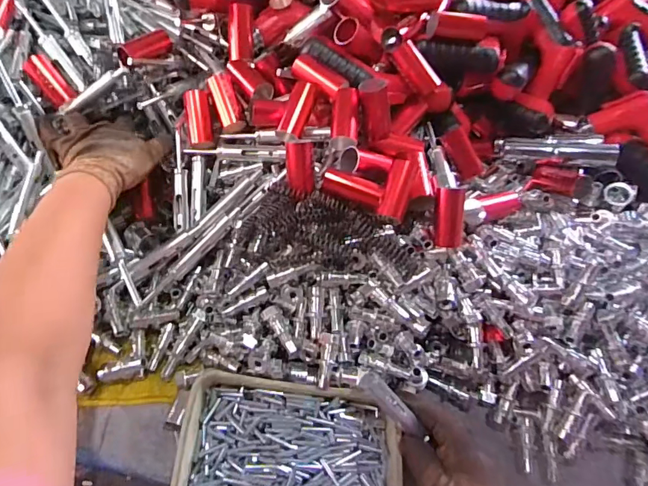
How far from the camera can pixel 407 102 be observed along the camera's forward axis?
56.6cm

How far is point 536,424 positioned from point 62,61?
667mm

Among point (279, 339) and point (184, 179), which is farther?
point (184, 179)

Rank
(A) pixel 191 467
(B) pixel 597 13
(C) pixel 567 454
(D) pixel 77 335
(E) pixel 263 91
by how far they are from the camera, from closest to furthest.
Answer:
(D) pixel 77 335 → (A) pixel 191 467 → (C) pixel 567 454 → (E) pixel 263 91 → (B) pixel 597 13

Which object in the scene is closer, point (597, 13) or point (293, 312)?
point (293, 312)

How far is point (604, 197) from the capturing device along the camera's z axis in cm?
59.6

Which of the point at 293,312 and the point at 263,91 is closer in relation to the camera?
the point at 293,312

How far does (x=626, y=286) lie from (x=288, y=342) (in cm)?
35.5

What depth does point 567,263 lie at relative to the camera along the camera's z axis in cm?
51.5

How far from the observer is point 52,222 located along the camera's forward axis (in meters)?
0.37

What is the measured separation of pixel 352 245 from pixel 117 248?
25.5 centimetres

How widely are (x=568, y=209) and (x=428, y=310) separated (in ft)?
0.81

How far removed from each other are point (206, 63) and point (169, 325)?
321 mm

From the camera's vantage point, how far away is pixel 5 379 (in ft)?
0.93

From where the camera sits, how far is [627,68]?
642 mm

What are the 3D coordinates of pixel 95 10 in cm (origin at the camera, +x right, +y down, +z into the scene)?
(-28.3, -28.7, 54.6)

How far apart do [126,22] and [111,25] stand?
0.02 m

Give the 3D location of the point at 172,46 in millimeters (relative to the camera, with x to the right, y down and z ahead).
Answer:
(-189, -244, 558)

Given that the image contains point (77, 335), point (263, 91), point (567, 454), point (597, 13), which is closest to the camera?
point (77, 335)

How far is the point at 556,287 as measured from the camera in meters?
0.49

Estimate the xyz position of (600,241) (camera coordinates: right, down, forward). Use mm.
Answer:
(313, -2, 546)

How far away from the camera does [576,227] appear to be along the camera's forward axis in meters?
0.56

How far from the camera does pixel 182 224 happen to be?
514 mm
